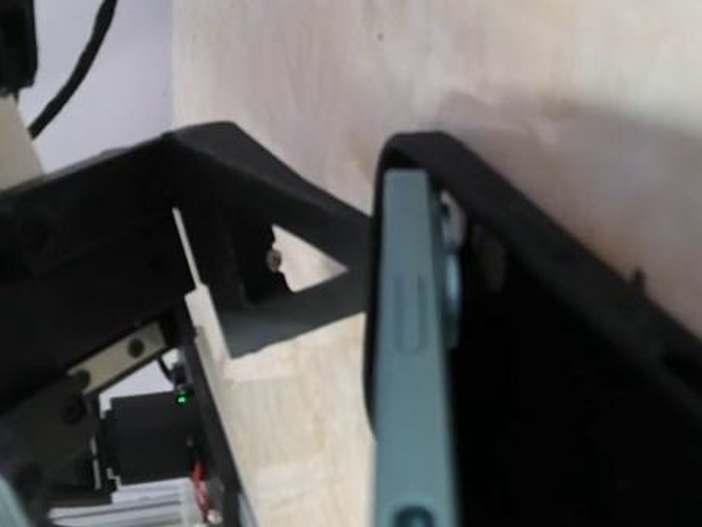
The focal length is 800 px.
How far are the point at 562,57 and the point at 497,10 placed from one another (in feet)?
0.073

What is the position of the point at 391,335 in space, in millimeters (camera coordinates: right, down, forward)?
(5, 8, 91)

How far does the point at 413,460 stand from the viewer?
7.2cm

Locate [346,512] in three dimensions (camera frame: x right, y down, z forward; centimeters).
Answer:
(-0.2, 8.1, 25.4)

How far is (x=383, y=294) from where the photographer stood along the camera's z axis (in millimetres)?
100

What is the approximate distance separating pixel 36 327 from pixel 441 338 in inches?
5.53

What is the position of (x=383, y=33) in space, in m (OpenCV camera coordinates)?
(0.008, -0.056, 0.189)

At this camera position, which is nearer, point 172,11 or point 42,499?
point 42,499

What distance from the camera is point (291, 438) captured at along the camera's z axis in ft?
1.046

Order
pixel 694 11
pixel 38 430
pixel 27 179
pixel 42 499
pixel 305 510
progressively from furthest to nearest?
1. pixel 305 510
2. pixel 27 179
3. pixel 38 430
4. pixel 42 499
5. pixel 694 11

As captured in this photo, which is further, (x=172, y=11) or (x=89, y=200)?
(x=172, y=11)

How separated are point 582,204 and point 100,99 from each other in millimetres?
610

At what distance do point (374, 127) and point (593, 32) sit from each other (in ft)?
0.307

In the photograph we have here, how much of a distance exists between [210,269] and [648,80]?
153 mm

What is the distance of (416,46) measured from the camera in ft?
0.561

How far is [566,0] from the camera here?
11.6cm

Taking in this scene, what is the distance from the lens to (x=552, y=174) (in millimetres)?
125

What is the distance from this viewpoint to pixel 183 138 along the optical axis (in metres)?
0.217

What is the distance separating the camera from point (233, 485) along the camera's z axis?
0.467m

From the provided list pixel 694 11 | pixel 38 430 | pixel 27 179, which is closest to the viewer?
pixel 694 11

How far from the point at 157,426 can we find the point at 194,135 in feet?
1.149

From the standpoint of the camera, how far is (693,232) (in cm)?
9.5

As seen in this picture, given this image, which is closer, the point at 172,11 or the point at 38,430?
the point at 38,430
